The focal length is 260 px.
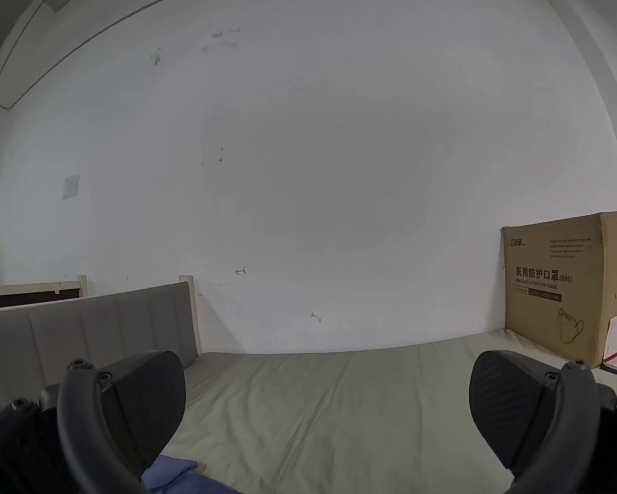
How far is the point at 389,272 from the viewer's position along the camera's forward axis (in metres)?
1.096

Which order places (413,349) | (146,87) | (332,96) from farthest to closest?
(146,87) → (332,96) → (413,349)

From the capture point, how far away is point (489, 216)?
41.01 inches

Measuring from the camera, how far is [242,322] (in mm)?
1167

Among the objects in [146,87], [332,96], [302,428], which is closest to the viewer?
[302,428]

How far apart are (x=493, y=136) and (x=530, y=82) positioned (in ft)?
1.920

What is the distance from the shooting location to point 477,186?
1.050 metres

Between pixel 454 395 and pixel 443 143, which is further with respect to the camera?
pixel 443 143

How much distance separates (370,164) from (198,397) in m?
1.149

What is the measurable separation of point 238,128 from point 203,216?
47.3 centimetres

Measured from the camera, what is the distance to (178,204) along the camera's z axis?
122.3 cm

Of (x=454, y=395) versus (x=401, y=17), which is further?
(x=401, y=17)

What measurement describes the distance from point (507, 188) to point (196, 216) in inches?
61.26

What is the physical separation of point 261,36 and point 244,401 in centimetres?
179.0

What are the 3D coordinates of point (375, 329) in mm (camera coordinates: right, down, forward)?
(291, 368, 1094)

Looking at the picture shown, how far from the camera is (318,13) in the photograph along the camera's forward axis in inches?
45.81

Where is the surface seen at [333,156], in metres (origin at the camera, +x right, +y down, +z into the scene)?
(0.111, -0.412, 1.134)

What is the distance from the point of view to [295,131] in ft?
3.800

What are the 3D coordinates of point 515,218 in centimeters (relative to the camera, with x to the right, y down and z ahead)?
(102.0, -13.1, 101.6)

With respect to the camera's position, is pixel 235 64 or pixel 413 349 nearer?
pixel 413 349

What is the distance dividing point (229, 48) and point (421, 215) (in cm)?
145.0

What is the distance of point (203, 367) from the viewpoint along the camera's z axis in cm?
97.9

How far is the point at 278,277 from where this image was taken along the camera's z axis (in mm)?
1152
